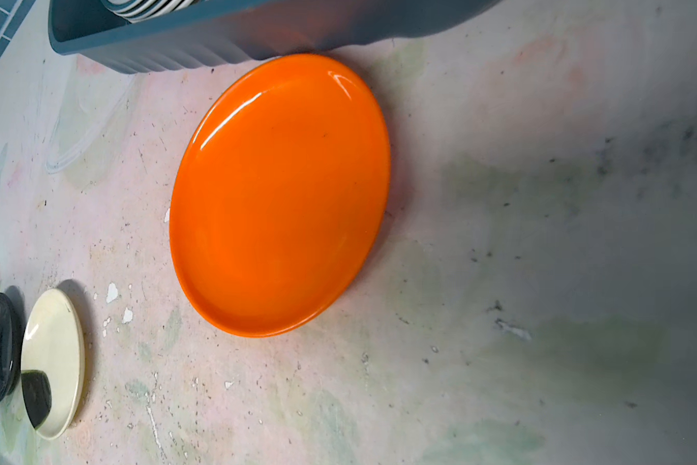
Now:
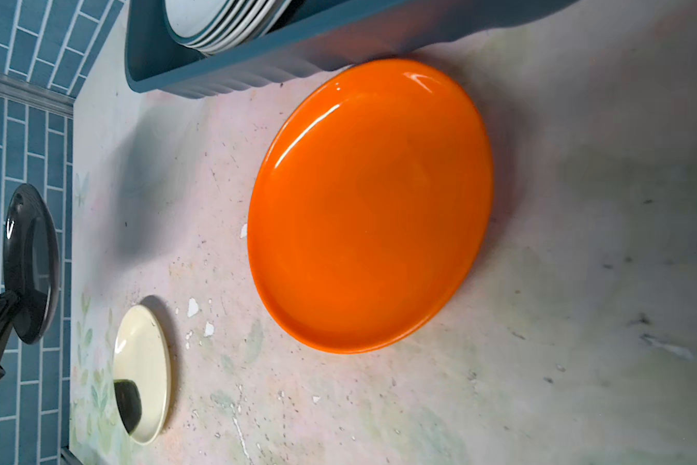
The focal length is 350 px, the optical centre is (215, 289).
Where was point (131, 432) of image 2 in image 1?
[37, 426]
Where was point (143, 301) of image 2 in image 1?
[59, 286]
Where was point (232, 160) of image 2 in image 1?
[161, 142]
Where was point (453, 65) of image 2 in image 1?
[364, 68]
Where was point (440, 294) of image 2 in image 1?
[341, 280]
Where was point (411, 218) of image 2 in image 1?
[321, 208]
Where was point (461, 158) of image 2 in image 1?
[365, 153]
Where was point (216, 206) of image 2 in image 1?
[142, 188]
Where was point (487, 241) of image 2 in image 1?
[383, 233]
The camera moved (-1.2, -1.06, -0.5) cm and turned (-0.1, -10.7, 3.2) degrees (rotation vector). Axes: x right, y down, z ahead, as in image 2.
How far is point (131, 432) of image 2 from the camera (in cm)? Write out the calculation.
Match in image 1: (37, 426)
Lens distortion: small, but non-square pixels can throw off triangulation
Estimated depth ≈ 43.2 cm
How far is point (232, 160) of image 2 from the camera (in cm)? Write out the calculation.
Match in image 1: (161, 142)
Lens distortion: small, but non-square pixels can throw off triangulation
Estimated depth ≈ 31.3 cm
